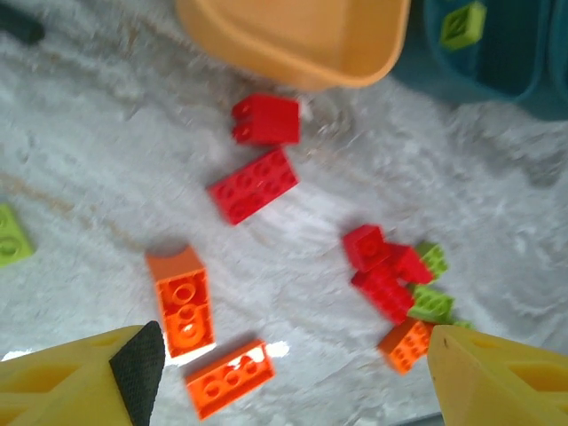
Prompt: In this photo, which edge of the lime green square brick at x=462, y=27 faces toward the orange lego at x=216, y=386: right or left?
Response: left

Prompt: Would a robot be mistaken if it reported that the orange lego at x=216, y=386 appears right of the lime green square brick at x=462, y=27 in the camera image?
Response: yes

